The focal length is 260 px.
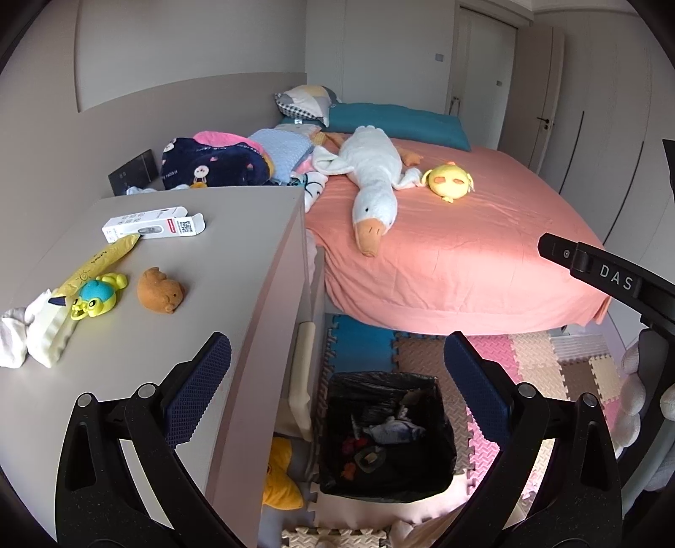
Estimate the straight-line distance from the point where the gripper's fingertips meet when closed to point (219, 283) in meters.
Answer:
0.14

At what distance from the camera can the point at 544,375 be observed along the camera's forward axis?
83.0 centimetres

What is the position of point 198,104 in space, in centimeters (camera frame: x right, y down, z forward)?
(-49.7, -58.5, 69.0)

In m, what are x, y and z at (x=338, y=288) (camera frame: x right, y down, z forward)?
(-0.002, 0.067, 0.865)

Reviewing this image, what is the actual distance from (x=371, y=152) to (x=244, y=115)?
2.234ft

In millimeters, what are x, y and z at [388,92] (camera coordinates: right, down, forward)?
(539, -1899, 2303)

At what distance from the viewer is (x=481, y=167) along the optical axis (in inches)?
53.96

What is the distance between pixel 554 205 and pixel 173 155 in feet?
5.70

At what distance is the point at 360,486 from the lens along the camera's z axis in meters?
0.57

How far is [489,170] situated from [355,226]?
118.8 centimetres

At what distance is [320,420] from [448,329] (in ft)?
2.01

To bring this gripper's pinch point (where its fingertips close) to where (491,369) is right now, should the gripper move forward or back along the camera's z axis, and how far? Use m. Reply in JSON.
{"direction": "back", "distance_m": 0.055}

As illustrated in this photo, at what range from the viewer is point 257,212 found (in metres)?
0.32

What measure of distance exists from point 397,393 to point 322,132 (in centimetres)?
151.7

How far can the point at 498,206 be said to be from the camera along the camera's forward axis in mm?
984

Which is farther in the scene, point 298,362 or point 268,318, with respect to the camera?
point 298,362

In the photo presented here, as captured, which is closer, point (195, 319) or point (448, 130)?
point (195, 319)

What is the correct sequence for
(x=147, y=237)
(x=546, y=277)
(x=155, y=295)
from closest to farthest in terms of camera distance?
(x=155, y=295)
(x=147, y=237)
(x=546, y=277)

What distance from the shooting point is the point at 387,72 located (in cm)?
214.2

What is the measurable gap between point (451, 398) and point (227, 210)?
933 mm

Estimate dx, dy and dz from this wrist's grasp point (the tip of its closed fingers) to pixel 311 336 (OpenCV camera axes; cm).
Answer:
(-5.8, 11.2, 42.0)

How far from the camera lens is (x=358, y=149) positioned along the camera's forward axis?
96.9 cm

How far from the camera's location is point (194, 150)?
54.0cm

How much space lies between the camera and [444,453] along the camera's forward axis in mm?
527

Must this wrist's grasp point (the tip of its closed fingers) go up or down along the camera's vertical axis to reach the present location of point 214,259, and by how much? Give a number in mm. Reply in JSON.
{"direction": "up", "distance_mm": 45}

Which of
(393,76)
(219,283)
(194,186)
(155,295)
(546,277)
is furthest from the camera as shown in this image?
(393,76)

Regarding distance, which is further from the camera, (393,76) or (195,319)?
(393,76)
